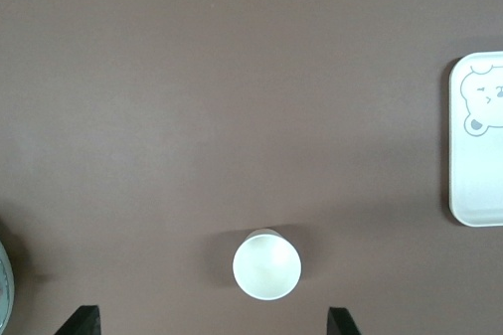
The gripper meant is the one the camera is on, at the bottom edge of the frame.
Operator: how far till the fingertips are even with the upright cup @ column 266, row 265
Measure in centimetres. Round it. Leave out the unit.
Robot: 28
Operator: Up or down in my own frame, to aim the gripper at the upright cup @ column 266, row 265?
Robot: down
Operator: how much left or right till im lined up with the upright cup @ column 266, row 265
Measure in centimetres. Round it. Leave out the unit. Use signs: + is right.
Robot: 4
